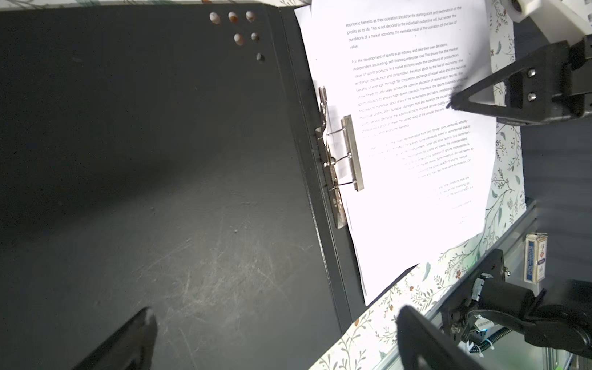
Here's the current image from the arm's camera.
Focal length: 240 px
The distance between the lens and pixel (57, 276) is 13.3 centimeters.
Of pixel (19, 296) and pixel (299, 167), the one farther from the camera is pixel (299, 167).
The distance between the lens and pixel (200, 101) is 17.3 centimeters.
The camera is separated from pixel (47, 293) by 13.1 centimeters.
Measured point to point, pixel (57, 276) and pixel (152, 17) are 16.2 centimeters apart.
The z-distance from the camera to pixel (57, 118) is 12.9 centimeters.
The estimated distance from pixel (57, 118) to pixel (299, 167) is 17.0 centimeters.
